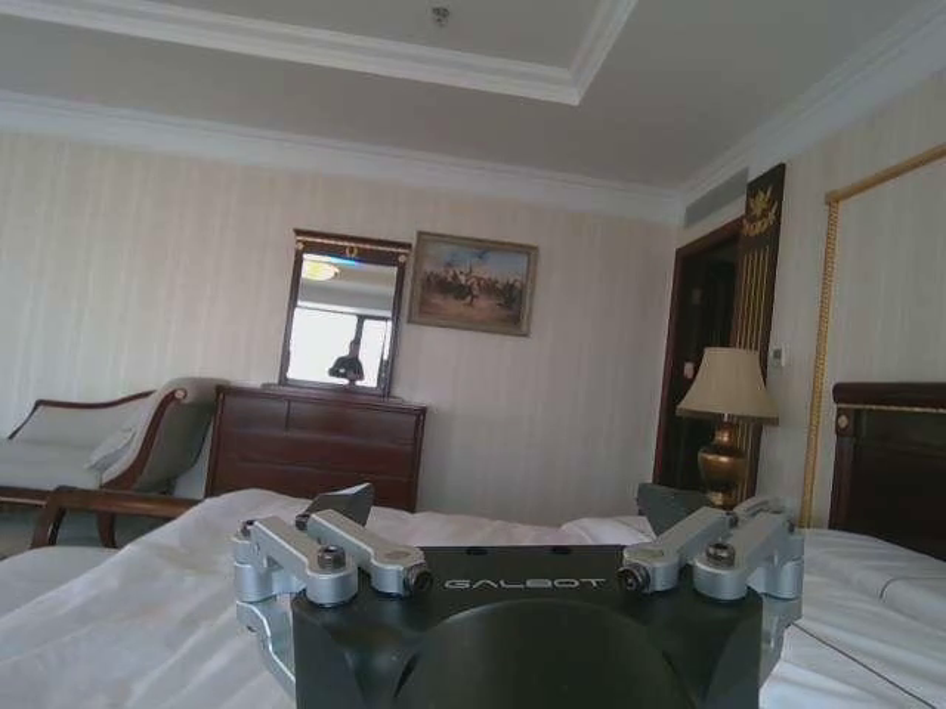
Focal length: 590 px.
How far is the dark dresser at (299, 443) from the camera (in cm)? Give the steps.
Actual size ≈ 113.2 cm
Edge pixels: (211, 436), (420, 453)
Size in the image = sqrt((420 - 211)^2 + (453 - 436)^2) = 210 px
Distance from the camera = focal length * actual size / size in the image = 590 * 113.2 / 210 = 318.0 cm
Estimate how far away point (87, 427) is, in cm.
338.9
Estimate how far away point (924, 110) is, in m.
1.99
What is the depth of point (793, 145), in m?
2.71
